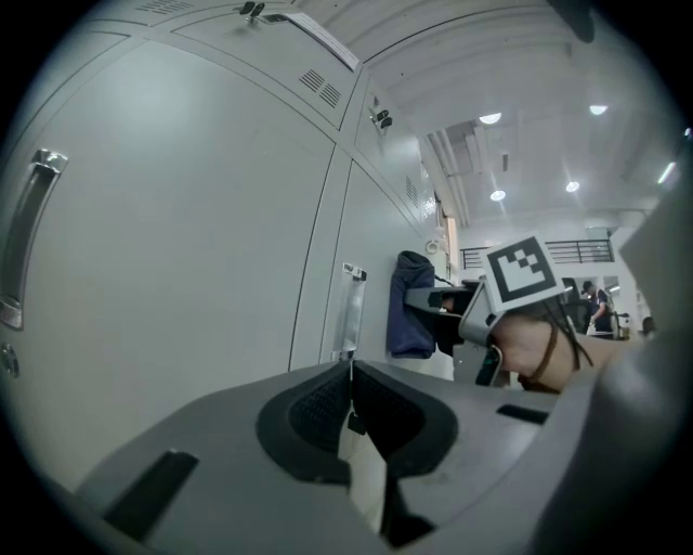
**I want to know how far the spot at (386, 146) is from the camera. No need to be exact.**
28 cm

**From where the camera sits, does the spot at (459, 376) lie nearer than the spot at (226, 186)?**
No

**Which is at a greater distance from the camera, the spot at (461, 328) or the spot at (449, 384)?**
The spot at (461, 328)

**Which is the more faraway one, the spot at (205, 298) or the spot at (308, 192)?**
The spot at (308, 192)

